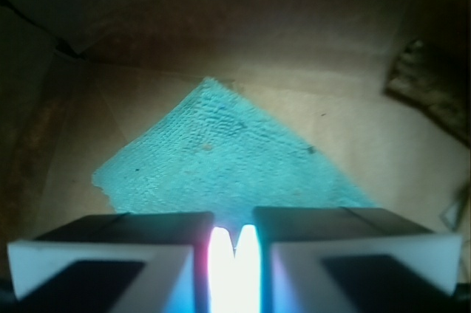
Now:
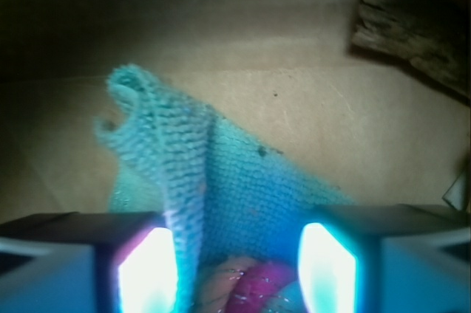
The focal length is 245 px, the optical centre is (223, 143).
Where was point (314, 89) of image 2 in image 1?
[353, 116]
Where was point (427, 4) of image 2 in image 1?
[448, 68]
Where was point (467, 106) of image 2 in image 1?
[468, 149]
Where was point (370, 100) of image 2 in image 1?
[395, 131]
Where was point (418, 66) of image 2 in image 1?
[434, 112]
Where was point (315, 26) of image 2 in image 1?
[361, 69]
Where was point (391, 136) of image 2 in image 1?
[407, 161]
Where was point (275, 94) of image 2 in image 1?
[323, 114]
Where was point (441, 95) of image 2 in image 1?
[449, 137]
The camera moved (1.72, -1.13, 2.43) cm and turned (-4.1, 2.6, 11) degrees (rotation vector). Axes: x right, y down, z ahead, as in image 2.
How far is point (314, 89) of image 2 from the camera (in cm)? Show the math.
In image 1: (353, 116)
Lens distortion: small
Corrected for the turn = (353, 116) rotated by (4.1, -2.6, -11) degrees = (332, 76)
Disparity in x = 332 - 314 = 18 px
Pixels from centre = 332 - 223 = 109 px
Depth = (focal length · move right - pixels from centre · move ahead) / disparity = (245 · 1.72 - 109 · 2.43) / 18 = (421.4 - 264.87) / 18 = 156.53 / 18 = 8.7 cm
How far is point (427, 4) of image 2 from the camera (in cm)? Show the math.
In image 1: (448, 68)
Lens distortion: too large to triangulate
Depth by eye ≈ 6.1 cm
